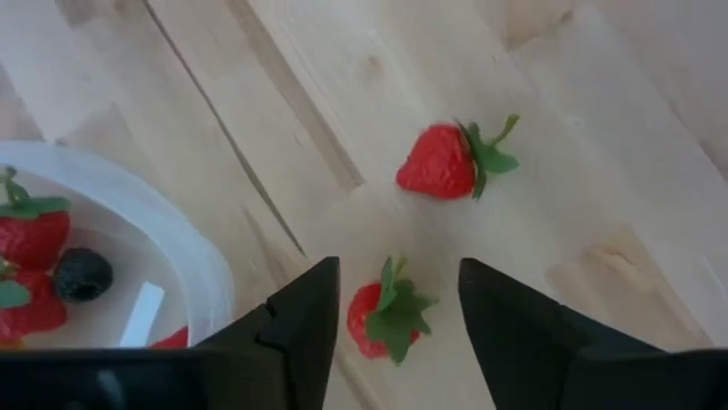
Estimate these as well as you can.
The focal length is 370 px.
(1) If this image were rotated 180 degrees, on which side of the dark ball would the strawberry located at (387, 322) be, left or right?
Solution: left
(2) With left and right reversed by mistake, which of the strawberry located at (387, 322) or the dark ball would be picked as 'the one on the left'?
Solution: the strawberry
